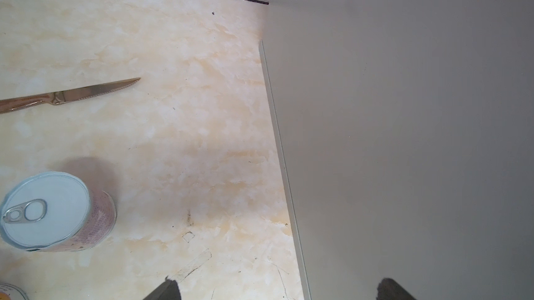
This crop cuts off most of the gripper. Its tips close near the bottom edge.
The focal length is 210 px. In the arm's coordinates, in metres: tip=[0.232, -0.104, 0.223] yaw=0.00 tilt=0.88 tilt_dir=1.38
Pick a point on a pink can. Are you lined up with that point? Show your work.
Pink can: at (56, 211)
Spot straight below the gripper: (239, 276)
Error right in the picture ≈ -0.192 m
Error up in the picture ≈ 0.061 m
Picture right, in the arm's axes = (cos(yaw), sin(yaw)) = (cos(0.00), sin(0.00)) = (1.000, 0.000)
Picture up, in the arm's axes = (-sin(yaw), cos(yaw)) = (0.000, 1.000)
Move = error right · picture right + error up · picture up = -0.192 · (1.000, 0.000) + 0.061 · (0.000, 1.000) = (-0.192, 0.061) m
New position = tip + move = (0.232, -0.104) + (-0.192, 0.061) = (0.040, -0.043) m
Distance to move = √((-0.192)² + 0.061²) = 0.201 m
Lined up (within 0.02 m)? 0.201 ≥ 0.02, so no
